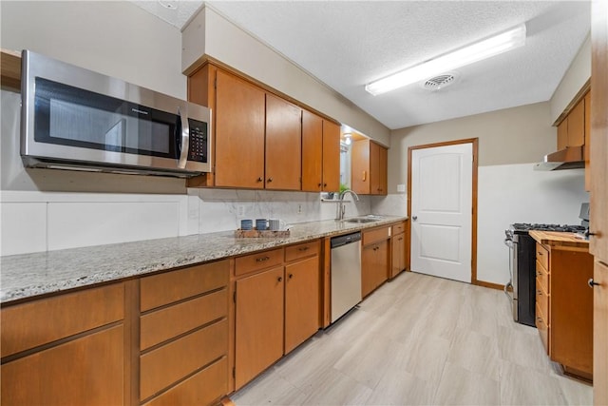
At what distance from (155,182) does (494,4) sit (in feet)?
8.09

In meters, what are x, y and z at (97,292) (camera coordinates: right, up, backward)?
(-0.78, -0.34, -0.89)

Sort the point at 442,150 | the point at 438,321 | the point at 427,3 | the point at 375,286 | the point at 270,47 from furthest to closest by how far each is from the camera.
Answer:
1. the point at 442,150
2. the point at 375,286
3. the point at 438,321
4. the point at 270,47
5. the point at 427,3

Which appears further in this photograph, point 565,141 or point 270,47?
point 565,141

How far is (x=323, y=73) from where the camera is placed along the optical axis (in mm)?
2301

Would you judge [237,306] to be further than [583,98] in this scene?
No

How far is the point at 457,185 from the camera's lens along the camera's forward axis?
3.46m

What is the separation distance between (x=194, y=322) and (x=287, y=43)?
6.65 feet

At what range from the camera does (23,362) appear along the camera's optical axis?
75 cm

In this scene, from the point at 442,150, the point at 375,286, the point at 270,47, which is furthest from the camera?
the point at 442,150

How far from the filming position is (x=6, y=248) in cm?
110

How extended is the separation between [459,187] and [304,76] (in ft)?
9.02

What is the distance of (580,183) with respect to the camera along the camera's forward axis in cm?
263

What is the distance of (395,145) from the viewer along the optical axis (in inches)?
161

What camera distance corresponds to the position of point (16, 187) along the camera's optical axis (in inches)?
45.1

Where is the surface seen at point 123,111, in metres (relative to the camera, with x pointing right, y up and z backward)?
(-0.93, 0.47, -1.21)

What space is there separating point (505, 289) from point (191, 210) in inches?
138

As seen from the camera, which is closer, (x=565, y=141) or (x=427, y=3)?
(x=427, y=3)

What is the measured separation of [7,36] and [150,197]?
98 centimetres

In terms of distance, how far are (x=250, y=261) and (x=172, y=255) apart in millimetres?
444

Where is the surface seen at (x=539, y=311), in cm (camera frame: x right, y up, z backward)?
(200, -92, -201)

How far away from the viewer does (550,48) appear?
188cm

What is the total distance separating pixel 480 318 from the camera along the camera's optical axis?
238cm
